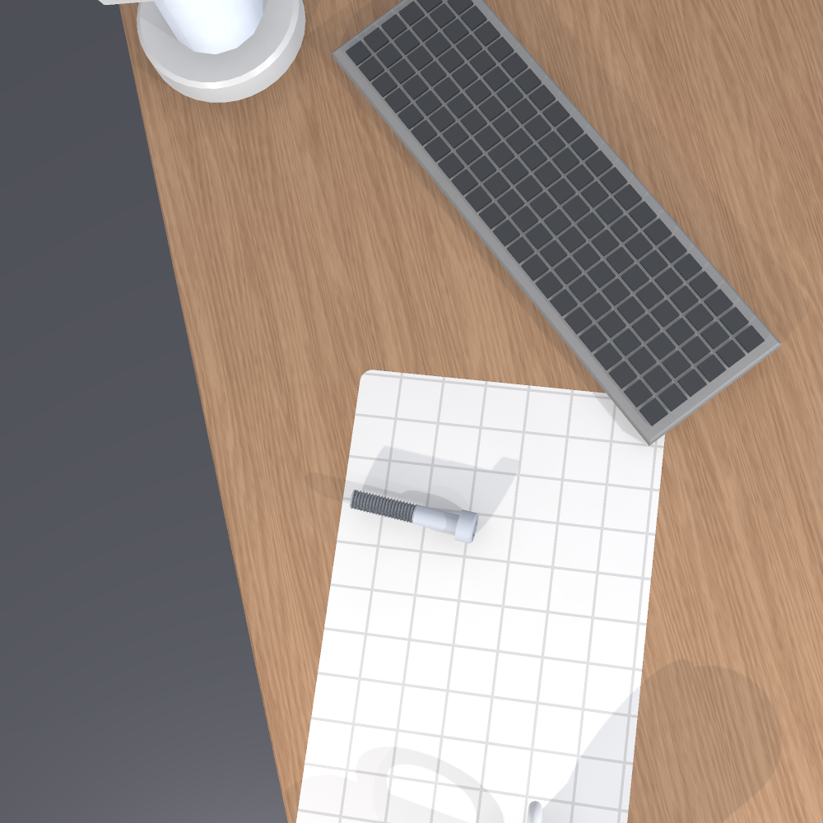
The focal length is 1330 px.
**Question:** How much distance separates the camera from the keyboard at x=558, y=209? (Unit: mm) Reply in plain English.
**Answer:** Approximately 1088 mm.

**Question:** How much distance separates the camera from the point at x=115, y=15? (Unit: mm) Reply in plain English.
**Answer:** Approximately 1988 mm.

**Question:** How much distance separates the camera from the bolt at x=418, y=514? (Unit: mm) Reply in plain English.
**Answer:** Approximately 1046 mm.

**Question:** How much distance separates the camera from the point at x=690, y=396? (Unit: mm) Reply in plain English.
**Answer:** Approximately 1041 mm.

